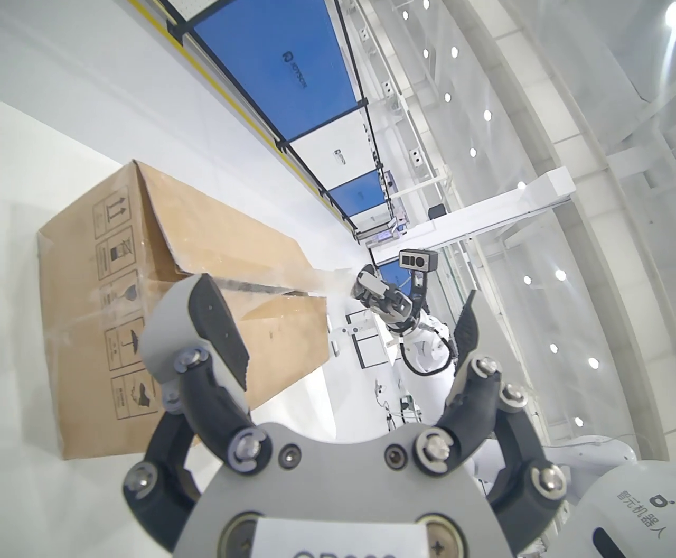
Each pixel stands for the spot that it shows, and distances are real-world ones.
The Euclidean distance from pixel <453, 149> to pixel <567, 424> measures 22.5 ft.
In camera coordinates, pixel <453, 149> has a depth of 19.5 ft.
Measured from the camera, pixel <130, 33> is 4.0 ft away.
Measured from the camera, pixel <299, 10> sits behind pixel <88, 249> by 4.9 ft.
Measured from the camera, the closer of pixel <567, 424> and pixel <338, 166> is pixel <338, 166>.
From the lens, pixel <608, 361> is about 13.6 ft away.
